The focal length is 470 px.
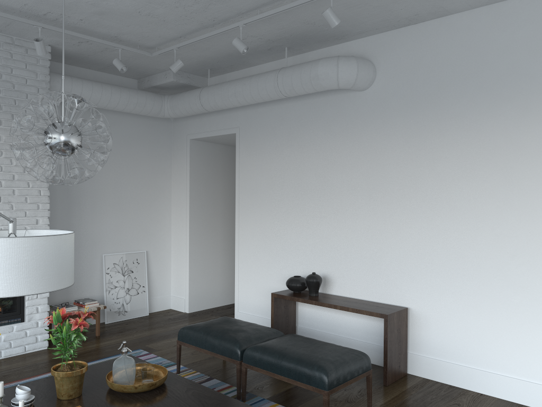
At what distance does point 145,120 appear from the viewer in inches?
257

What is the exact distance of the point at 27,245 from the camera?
1601 mm

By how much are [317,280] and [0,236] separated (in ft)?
10.9

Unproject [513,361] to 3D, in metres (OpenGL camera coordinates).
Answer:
(1.94, -1.26, -3.76)

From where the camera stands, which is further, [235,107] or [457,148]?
[235,107]

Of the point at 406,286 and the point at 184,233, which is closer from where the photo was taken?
the point at 406,286

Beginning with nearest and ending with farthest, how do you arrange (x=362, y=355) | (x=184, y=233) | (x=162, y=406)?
1. (x=162, y=406)
2. (x=362, y=355)
3. (x=184, y=233)

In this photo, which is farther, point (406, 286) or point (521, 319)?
point (406, 286)

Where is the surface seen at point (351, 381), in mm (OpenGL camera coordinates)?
(574, -1276, -3362)

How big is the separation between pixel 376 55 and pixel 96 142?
2942mm

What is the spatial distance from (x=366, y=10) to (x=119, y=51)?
250cm

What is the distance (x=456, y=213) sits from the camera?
406cm

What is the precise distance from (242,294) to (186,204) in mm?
1606

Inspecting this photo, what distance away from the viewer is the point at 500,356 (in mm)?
3821

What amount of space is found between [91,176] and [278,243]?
114 inches

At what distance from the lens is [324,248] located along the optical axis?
5.01 meters

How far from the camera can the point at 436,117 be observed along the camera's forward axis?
13.7 ft

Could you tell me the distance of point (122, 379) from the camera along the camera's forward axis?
2.92 metres

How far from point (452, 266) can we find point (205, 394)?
2.40 metres

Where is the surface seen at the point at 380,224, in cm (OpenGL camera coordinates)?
(106, -20, -456)

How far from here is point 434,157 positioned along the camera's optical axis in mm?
4194

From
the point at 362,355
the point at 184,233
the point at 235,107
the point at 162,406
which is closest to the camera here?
the point at 162,406

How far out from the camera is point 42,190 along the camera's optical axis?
493 cm
